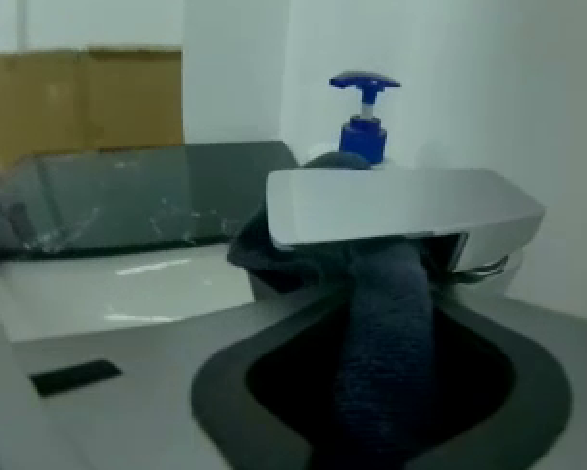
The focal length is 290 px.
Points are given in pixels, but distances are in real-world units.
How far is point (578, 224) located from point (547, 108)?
6.5cm

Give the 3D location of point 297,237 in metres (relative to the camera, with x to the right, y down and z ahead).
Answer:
(0.001, 0.001, 0.096)

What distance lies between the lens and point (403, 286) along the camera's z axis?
85 millimetres

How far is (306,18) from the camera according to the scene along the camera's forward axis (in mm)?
388

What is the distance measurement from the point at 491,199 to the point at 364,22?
0.26m

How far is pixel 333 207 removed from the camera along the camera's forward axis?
104 millimetres

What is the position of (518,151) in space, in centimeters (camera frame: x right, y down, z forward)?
(12.7, -4.1, 12.8)

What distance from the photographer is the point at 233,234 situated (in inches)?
13.87

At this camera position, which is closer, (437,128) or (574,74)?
(574,74)

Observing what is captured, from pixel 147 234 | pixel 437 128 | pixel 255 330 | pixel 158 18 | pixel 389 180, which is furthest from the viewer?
pixel 158 18

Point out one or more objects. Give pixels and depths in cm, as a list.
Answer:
- faucet (405, 203): 10.3 cm

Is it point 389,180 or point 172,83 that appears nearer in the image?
point 389,180

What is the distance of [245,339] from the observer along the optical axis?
80mm

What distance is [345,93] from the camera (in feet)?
1.03

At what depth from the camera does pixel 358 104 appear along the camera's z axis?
0.950 ft

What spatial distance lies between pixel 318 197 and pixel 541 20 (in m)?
0.15

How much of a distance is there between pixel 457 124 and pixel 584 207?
0.10m

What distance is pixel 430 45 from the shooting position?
0.17 metres
